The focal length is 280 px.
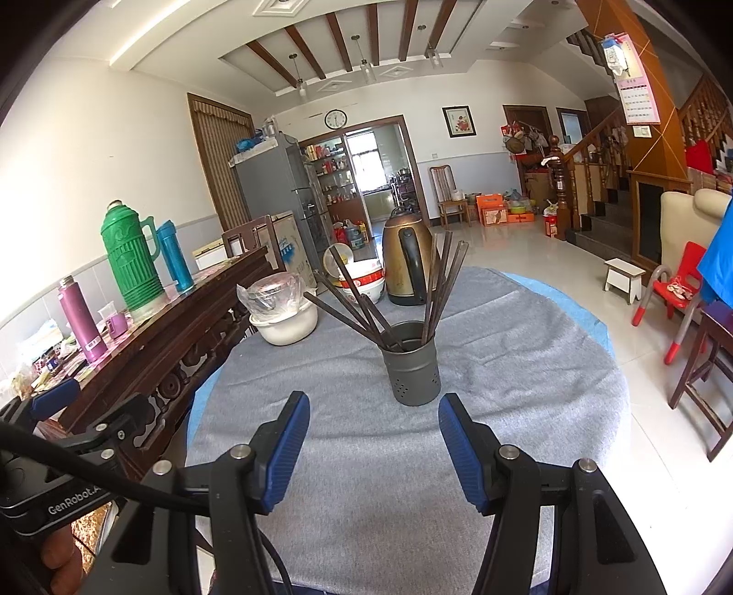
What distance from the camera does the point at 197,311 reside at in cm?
63.7

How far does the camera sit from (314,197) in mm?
3431

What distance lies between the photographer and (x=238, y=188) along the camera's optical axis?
266.9cm

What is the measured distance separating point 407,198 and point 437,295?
4.860 m

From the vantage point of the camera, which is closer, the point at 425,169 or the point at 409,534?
the point at 409,534

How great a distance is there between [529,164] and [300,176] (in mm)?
3839

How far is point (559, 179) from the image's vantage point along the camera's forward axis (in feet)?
7.478

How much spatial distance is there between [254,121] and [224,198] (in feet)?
6.524

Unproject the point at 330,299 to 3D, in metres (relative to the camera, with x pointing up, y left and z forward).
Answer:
(0.072, 0.129, 0.865)

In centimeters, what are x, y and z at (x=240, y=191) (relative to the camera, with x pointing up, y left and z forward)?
(149.8, 148.9, 270.1)

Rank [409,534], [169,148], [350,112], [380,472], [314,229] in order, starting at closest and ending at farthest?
[409,534]
[380,472]
[169,148]
[314,229]
[350,112]

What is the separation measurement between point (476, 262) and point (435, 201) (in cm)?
228.2

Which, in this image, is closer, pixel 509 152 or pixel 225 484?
pixel 225 484

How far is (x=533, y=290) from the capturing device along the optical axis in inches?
23.31

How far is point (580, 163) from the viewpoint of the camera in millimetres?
2026

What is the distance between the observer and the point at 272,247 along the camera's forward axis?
1671 millimetres

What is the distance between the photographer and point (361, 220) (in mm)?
4519
